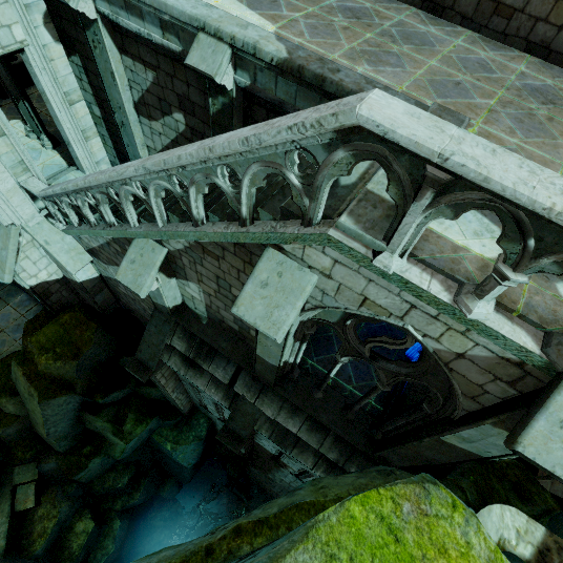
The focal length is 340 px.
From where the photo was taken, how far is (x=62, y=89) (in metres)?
8.62

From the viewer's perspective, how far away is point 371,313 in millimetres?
3942

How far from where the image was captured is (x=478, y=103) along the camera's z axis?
5.01 metres

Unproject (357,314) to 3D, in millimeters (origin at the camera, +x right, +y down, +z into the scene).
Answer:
(1030, 443, 4429)

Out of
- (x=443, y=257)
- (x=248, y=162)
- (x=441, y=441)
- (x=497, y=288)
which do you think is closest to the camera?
(x=497, y=288)

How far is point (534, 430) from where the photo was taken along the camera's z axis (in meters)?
2.85

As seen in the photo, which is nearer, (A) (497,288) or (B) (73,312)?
(A) (497,288)

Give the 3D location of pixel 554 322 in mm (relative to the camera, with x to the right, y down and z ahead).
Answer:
(2572, 391, 3011)

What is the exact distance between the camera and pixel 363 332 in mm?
9751

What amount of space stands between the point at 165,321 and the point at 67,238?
4.26 meters

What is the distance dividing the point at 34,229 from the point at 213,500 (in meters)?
16.9

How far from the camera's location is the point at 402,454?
612cm

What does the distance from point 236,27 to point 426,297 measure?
5001mm

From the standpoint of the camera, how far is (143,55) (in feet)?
23.3

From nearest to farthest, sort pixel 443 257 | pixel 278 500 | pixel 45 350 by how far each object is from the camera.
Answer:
pixel 443 257 → pixel 278 500 → pixel 45 350

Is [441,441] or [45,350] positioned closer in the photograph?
[441,441]

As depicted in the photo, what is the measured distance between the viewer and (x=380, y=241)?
321 centimetres

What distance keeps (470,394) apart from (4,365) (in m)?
14.1

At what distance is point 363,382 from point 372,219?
21.9 feet

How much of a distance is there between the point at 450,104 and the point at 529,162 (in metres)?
3.38

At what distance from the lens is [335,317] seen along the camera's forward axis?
489 centimetres

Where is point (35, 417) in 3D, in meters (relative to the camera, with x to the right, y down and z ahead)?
(-8.11, 4.51, 11.58)

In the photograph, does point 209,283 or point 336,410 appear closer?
point 209,283
